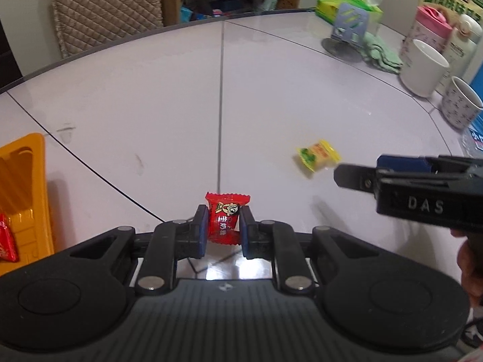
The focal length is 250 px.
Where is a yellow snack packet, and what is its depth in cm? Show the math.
Location: (320, 154)
Edges: (314, 143), (324, 167)
Span in pixels = √((324 - 314)² + (167 - 143)²) = 26 px
Physical span ≈ 2.7 cm
Depth = focal length · physical span / span in pixels = 250 · 2.7 / 26 = 26.0 cm
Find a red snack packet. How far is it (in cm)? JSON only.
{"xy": [224, 206], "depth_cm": 15.3}
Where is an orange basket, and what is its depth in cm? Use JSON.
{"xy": [15, 186], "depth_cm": 17.2}
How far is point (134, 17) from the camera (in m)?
0.858
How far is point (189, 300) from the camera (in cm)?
5.4
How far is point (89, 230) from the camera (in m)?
0.194
